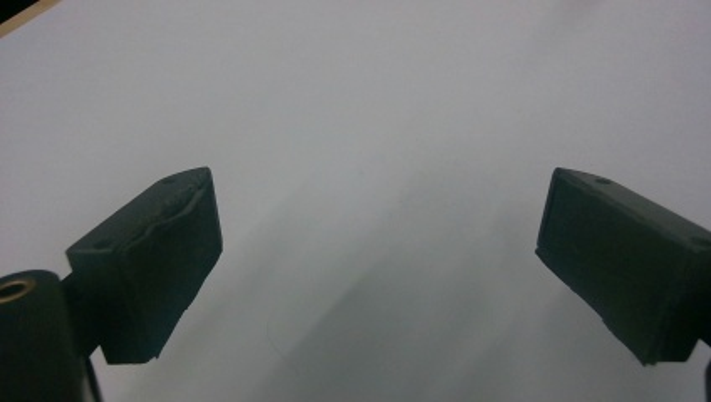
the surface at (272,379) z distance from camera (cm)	11.5
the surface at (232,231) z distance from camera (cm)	14.9
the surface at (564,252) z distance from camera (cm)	8.6
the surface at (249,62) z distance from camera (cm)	20.8
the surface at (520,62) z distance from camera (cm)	16.4
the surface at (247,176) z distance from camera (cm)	16.3
